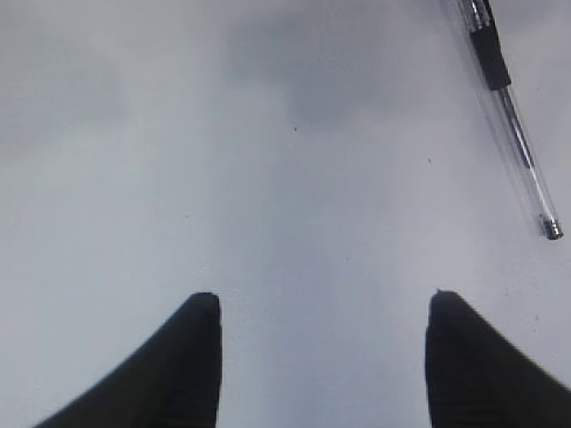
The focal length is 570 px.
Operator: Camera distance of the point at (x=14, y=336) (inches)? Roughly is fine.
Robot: 10 in
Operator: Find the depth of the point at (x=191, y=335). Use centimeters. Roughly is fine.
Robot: 10 cm
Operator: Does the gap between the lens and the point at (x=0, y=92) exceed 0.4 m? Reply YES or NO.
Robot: NO
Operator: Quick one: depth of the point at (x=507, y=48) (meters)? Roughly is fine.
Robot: 0.27 m
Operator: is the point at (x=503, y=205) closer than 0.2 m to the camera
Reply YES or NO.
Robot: NO
